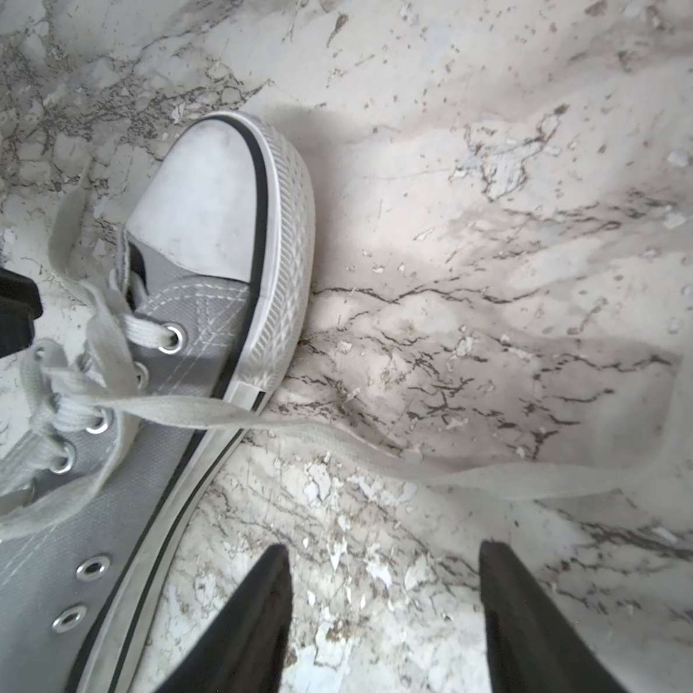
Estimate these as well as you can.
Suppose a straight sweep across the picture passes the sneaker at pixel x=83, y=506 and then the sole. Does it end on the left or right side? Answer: right
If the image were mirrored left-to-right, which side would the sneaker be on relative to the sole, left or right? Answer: right
